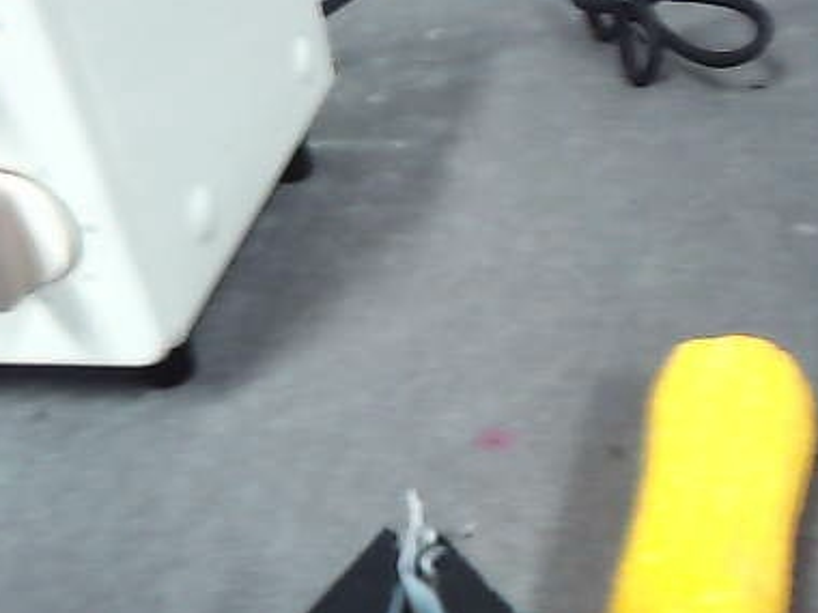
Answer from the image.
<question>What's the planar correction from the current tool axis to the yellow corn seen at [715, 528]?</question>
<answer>69 millimetres right, 42 millimetres down</answer>
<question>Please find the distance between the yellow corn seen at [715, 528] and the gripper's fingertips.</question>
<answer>112 millimetres</answer>
